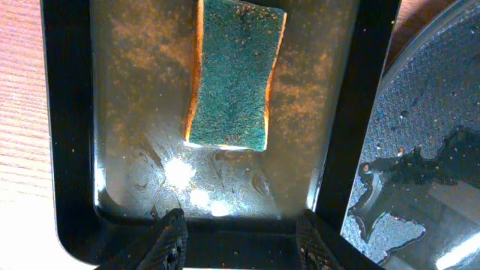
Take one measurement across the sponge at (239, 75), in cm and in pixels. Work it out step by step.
Actual size ≈ 4.8 cm
Edge pixels: (194, 70), (271, 79)
Apparent size = √((271 − 194)² + (79 − 70)²) = 78 px
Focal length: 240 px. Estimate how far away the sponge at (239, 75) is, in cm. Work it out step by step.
Depth = focal length × actual size ÷ apparent size = 240 × 4.8 ÷ 78 = 14.8 cm
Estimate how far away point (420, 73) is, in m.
0.186
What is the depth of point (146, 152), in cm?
18.1
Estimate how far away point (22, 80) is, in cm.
16.4
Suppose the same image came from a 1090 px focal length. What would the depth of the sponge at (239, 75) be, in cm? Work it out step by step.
Depth = focal length × actual size ÷ apparent size = 1090 × 4.8 ÷ 78 = 67.1 cm
